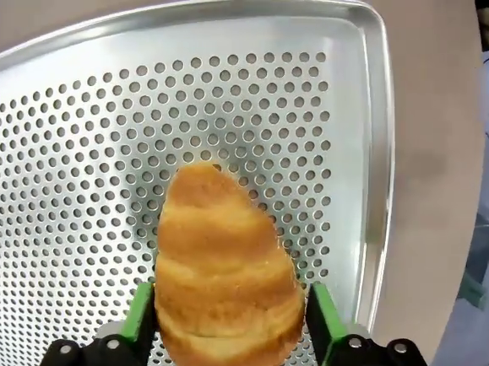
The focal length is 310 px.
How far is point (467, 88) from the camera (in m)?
0.13
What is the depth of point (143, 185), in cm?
14.1
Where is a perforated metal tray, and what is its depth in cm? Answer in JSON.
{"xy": [81, 120], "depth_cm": 12.9}
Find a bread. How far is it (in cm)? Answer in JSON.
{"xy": [229, 295], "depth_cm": 10.7}
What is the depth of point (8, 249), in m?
0.15
